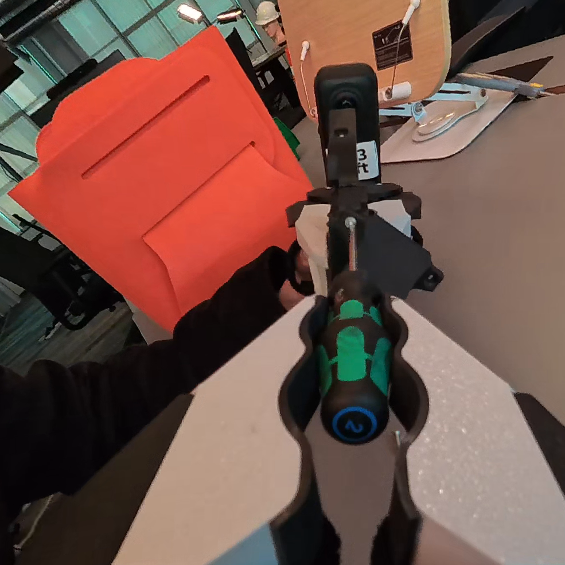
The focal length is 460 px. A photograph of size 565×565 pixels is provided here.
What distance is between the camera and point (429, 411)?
0.274ft

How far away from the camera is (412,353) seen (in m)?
0.101

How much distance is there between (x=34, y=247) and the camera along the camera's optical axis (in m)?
2.743

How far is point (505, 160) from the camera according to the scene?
51.6cm

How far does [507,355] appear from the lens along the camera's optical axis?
30.1 centimetres

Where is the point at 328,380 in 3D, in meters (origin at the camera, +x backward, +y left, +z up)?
(-0.107, -0.012, -0.024)

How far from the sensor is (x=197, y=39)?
24.68 inches

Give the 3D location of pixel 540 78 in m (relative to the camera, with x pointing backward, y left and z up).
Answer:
(-0.628, -0.362, 0.271)

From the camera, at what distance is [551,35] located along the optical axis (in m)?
1.305

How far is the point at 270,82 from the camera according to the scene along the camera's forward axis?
4597 mm

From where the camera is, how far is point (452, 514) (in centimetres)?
6.2
